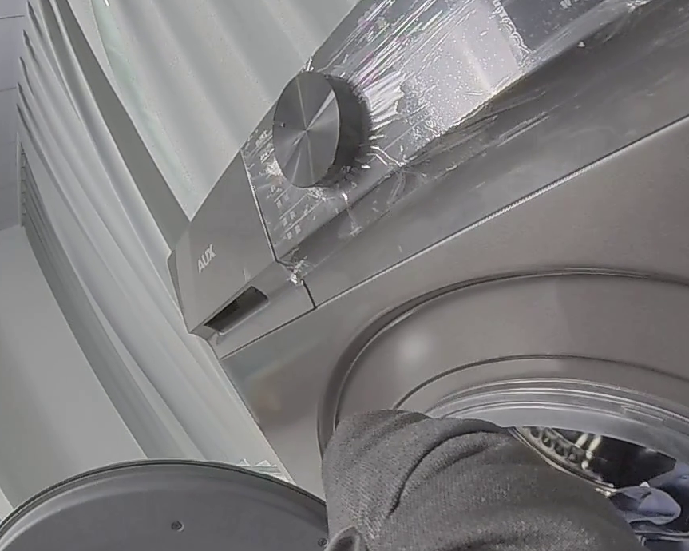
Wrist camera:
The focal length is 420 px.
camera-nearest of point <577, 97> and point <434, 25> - point <577, 97>
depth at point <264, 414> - 41.7 centimeters
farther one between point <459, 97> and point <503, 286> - point <503, 286>
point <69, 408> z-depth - 341.1 centimeters
